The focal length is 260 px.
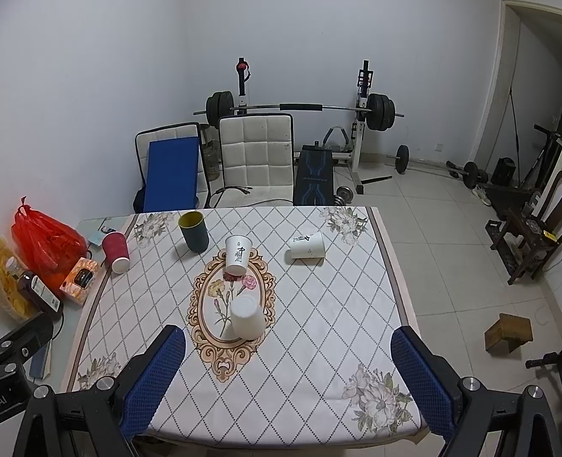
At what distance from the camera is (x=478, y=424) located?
0.04 metres

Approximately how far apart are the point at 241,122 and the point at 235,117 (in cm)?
5.0

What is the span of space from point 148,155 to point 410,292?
1743 millimetres

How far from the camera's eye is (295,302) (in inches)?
23.77

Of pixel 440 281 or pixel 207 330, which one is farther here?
pixel 440 281

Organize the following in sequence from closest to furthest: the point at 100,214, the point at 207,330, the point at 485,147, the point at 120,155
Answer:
the point at 207,330, the point at 100,214, the point at 120,155, the point at 485,147

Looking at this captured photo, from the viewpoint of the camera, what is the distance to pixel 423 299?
138.8 centimetres

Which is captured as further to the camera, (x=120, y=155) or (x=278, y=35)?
(x=278, y=35)

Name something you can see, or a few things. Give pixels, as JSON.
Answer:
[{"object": "wooden block", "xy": [508, 333]}]

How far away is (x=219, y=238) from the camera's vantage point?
771 mm

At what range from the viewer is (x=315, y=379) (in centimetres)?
46.3

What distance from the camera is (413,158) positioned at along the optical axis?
2.59 meters

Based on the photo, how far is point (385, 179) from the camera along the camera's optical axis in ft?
7.87

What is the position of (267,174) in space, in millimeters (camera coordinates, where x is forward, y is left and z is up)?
(1479, 75, 309)

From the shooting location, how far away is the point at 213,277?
0.67 meters

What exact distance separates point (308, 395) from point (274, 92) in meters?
2.33

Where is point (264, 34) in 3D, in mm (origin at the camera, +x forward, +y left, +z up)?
(1773, 152, 1665)

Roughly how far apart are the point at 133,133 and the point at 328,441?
163.0 cm
